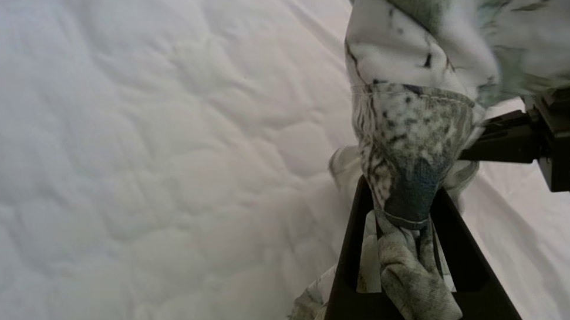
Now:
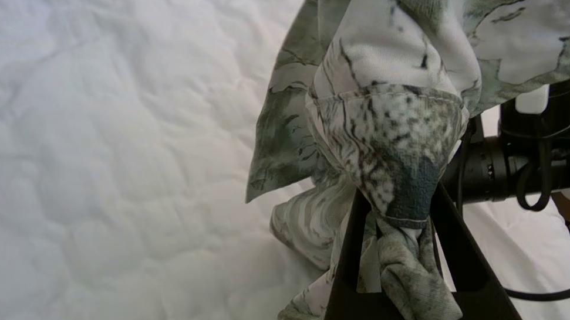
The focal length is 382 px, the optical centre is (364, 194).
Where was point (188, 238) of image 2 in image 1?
[154, 215]
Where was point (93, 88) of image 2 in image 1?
[35, 49]
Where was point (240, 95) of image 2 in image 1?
[209, 54]
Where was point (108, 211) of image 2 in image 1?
[61, 189]
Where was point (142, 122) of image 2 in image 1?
[97, 87]
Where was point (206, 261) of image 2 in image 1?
[176, 240]
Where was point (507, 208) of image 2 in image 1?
[507, 173]
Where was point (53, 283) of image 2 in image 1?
[2, 271]
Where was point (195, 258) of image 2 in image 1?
[164, 237]
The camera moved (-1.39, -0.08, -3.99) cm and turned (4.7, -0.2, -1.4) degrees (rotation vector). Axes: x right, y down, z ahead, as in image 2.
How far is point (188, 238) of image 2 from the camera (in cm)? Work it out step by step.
Match in image 1: (154, 215)
Lens distortion: small
With the camera's turn undone = (154, 215) rotated by (-4.7, 0.2, 1.4) degrees = (153, 241)
Disparity in x = 153 − 188 = -35 px
Pixels from centre = 153 − 364 = -211 px
Depth = (focal length × move right − pixels from centre × move ahead) / disparity = (382 × (-1.39) − (-211) × (-3.99)) / (-35) = (-530.98 − 841.89) / (-35) = -1372.87 / (-35) = 39.2 cm
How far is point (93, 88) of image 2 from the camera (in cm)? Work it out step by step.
Match in image 1: (35, 49)
Lens distortion: small
With the camera's turn undone = (35, 49) rotated by (-4.7, 0.2, 1.4) degrees = (50, 77)
Disparity in x = 50 − 93 = -43 px
Pixels from centre = 50 − 364 = -314 px
Depth = (focal length × move right − pixels from centre × move ahead) / disparity = (382 × (-1.39) − (-314) × (-3.99)) / (-43) = (-530.98 − 1252.86) / (-43) = -1783.84 / (-43) = 41.5 cm
